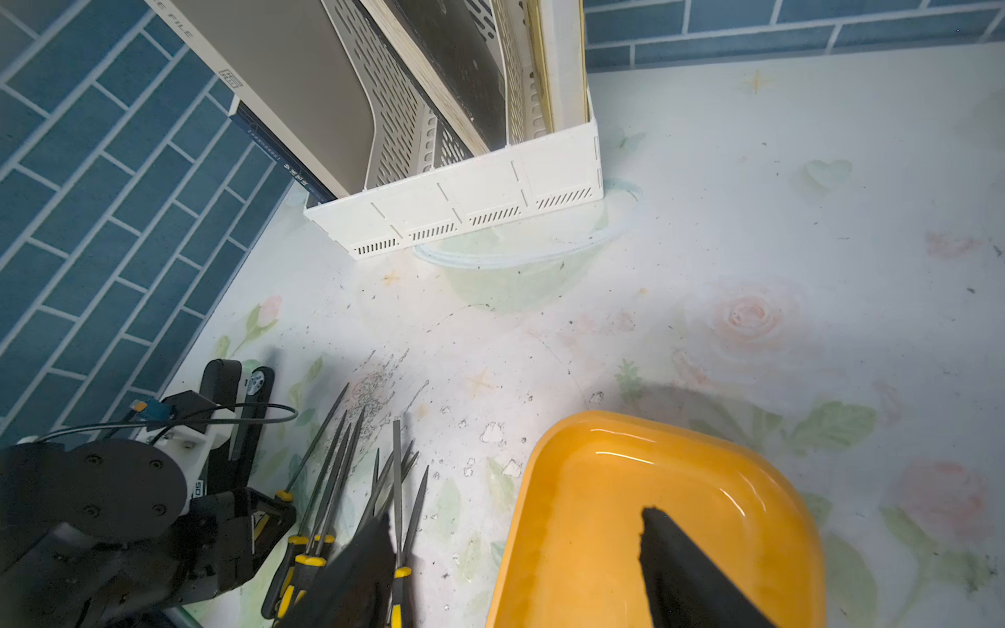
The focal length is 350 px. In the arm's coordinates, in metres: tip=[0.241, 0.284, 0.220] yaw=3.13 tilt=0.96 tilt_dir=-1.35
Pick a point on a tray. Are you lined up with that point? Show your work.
Tray: pixel (626, 472)
Going straight down, the gripper lands at: (594, 518)
Gap right in the picture: about 0.028 m
Gap up in the picture: about 0.030 m
Picture right, in the arm's axes = (cos(yaw), sin(yaw)) = (cos(3.13), sin(3.13)) = (-1.000, 0.012)
Picture up, in the arm's axes = (-sin(yaw), cos(yaw)) = (-0.012, -1.000)
Move = gap right * picture right + gap up * picture up = 0.028 * (-1.000, 0.012) + 0.030 * (-0.012, -1.000) = (-0.028, -0.030) m
New position = tip + move = (0.241, 0.284) + (-0.028, -0.030) = (0.213, 0.254) m
Distance to move = sqrt((-0.028)^2 + (-0.030)^2) = 0.041 m
Lined up (within 0.02 m)? 0.041 >= 0.02, so no
